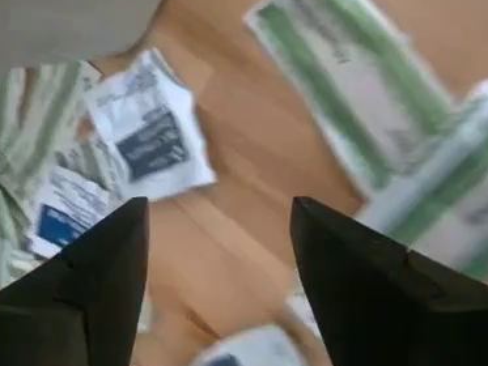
Input: How much reach is still needed along the approach axis to get level with the white square packet @ (151, 140)? No need to be exact. Don't use digits.
Output: Sixty-three millimetres.
Input: Lateral offset, tool tip to the white square packet @ (151, 140)? No need to be exact. Don't use digits.
Output: Left: twenty-five millimetres.
